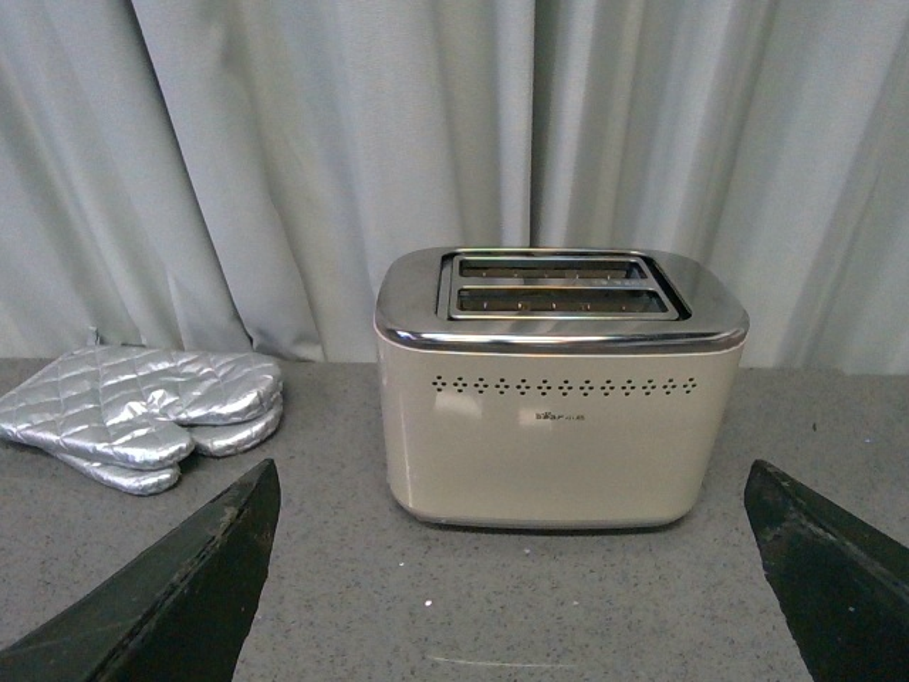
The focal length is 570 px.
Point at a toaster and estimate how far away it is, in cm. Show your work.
Location: (557, 380)
Edges: (381, 386), (729, 390)
Size in the image = √((729 − 381)² + (390 − 386)²) = 348 px
Actual size ≈ 23.0 cm
Distance from the camera = focal length × actual size ÷ size in the image = 570 × 23.0 ÷ 348 = 37.7 cm
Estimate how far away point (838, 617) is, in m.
0.078
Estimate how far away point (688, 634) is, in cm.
36.6
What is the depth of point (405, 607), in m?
0.383
